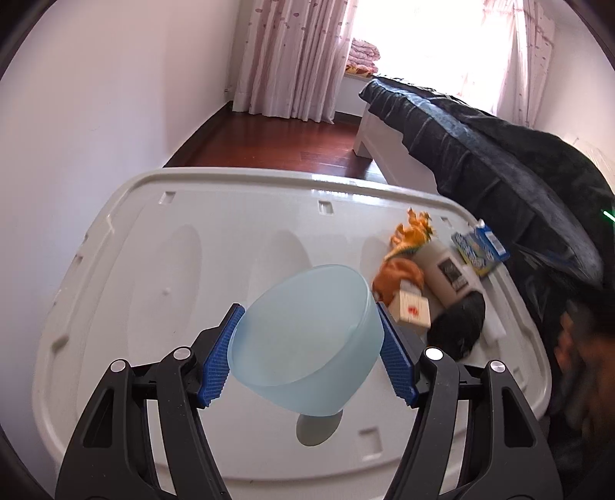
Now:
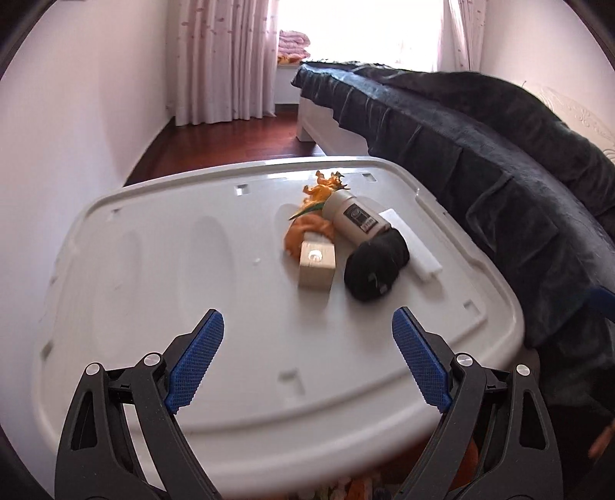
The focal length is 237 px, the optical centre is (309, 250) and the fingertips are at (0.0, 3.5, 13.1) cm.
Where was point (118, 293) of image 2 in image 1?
[166, 300]
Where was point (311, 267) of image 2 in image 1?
[409, 322]
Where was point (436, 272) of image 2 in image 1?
[500, 338]
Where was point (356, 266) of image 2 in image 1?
[448, 329]
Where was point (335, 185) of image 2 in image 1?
[425, 229]
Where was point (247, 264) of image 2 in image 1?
[331, 300]
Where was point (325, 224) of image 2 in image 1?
[419, 274]
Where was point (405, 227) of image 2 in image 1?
[482, 289]
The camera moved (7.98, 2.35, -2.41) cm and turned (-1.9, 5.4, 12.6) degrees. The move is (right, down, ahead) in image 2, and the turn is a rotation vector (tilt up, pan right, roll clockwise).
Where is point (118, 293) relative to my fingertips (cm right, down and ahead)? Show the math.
Same point in image 1: (166, 300)
Lens distortion: large, but it mostly cancels out here
Corrected for the turn = (166, 300) rotated by (1.9, -5.4, -12.6) degrees = (150, 329)
Disparity in y = 329 − 293 = 36 px
Pixels from centre = 329 − 250 = 79 px
Depth = (focal length × move down − pixels from centre × move ahead) ÷ disparity = (237 × 2.35 − 79 × (-2.41)) ÷ 36 = (556.95 − (-190.39)) ÷ 36 = 747.34 ÷ 36 = 20.8 cm
Right of the camera ≈ -22.6 cm
Down from the camera ≈ 5.1 cm
From the fingertips = (right, down, depth) − fingertips = (-22.6, 5.1, 20.8) − (0.0, 3.5, 13.1) = (-22.6, 1.6, 7.7) cm
Between the fingers? no
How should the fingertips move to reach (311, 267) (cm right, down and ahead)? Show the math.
Same point in image 1: (409, 322)
Lens distortion: too large to triangulate
Depth by eye ≈ 22.5 cm
Right of the camera = (x − centre x) × depth ÷ focal length = (311 − 309) × 22.5 ÷ 237 = 0.2 cm
Down from the camera = (y − centre y) × depth ÷ focal length = (267 − 250) × 22.5 ÷ 237 = 1.6 cm
From the fingertips = (right, down, depth) − fingertips = (0.2, 1.6, 22.5) − (0.0, 3.5, 13.1) = (0.2, -1.9, 9.4) cm
Between the fingers? no
